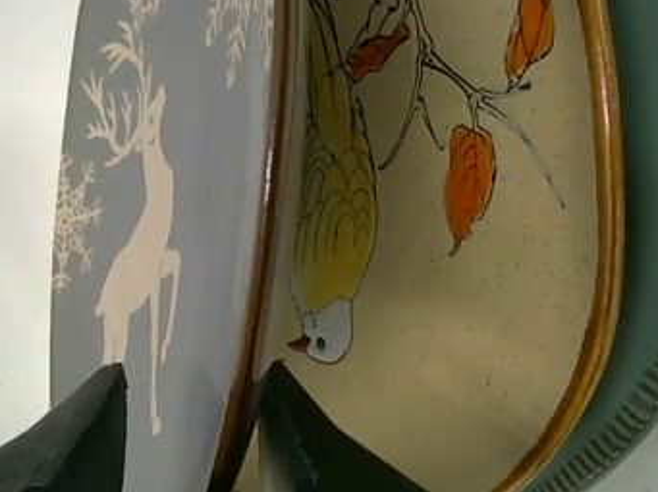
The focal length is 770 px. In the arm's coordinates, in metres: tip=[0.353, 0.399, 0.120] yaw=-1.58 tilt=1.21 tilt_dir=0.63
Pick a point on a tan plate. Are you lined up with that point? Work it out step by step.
Tan plate: pixel (442, 305)
Spot straight below the gripper: (416, 357)
Gap right in the image ≈ 0.008 m
Gap up in the image ≈ 0.012 m
Image right, in the arm's axes = (cos(yaw), sin(yaw)) = (cos(-1.58), sin(-1.58)) = (-0.009, -1.000)
Image up, in the arm's axes = (-sin(yaw), cos(yaw)) = (1.000, -0.009)
Move = gap right × image right + gap up × image up = 0.008 × (-0.009, -1.000) + 0.012 × (1.000, -0.009) = (0.012, -0.008) m
New position = tip + move = (0.353, 0.399) + (0.012, -0.008) = (0.365, 0.391) m
Distance to move = √(0.012² + (-0.008)²) = 0.014 m
Lined up (within 0.02 m)? 0.014 < 0.02, so yes
